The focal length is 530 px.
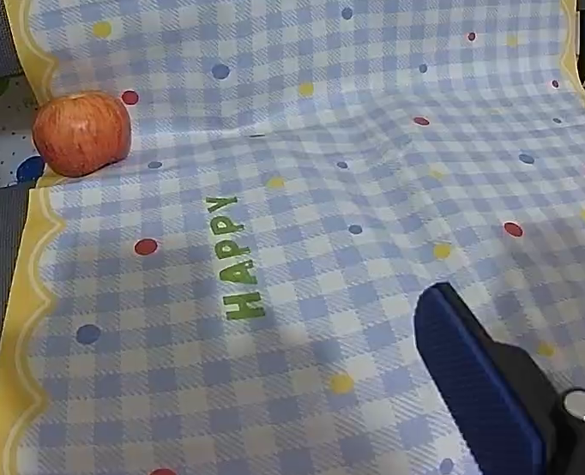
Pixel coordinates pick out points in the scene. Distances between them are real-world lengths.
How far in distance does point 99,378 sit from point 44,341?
0.05 m

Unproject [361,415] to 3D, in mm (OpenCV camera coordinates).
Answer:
(38, 94, 266)

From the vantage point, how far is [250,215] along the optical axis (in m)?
0.37

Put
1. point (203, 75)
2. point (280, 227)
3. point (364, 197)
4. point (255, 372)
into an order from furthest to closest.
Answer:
point (203, 75) → point (364, 197) → point (280, 227) → point (255, 372)

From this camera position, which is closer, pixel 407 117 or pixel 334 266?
pixel 334 266

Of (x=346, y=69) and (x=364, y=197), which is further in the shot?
(x=346, y=69)

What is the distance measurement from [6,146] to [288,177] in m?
0.38

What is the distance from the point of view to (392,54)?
49.6cm

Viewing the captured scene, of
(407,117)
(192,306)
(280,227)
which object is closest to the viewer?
(192,306)

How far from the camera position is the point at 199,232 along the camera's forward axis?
36.1 centimetres

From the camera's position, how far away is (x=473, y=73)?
0.52m

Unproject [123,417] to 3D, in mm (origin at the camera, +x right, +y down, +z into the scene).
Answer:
(-86, 99, 263)

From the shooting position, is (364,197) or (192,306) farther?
(364,197)

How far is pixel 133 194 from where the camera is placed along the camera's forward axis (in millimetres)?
389

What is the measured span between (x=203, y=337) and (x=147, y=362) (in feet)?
0.12

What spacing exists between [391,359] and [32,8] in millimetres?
352

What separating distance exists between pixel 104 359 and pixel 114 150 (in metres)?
0.19

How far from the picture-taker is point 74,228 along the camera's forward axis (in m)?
0.36

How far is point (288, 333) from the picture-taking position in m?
0.30

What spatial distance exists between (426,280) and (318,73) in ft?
0.79

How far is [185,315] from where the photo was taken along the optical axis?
312 millimetres

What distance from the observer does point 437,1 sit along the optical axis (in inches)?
18.43

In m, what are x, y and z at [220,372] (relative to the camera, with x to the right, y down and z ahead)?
(-0.037, 0.075, 0.286)
